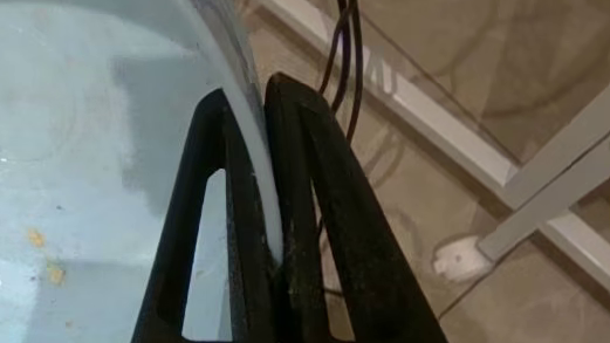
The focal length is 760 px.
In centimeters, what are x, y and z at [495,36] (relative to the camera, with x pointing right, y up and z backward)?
(20.4, 14.8, -85.0)

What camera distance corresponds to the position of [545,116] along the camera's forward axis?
0.821 meters

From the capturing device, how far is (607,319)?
0.752 meters

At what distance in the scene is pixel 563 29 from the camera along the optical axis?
0.864 m

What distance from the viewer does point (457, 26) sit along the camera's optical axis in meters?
0.850

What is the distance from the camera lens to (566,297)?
753 mm

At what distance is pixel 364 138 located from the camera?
2.641 feet

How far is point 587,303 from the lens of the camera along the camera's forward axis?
0.755 metres

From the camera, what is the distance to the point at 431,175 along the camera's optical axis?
0.783 meters

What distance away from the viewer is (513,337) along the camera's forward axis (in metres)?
0.733

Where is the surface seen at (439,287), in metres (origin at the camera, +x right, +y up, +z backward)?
(0.123, -0.109, -0.741)
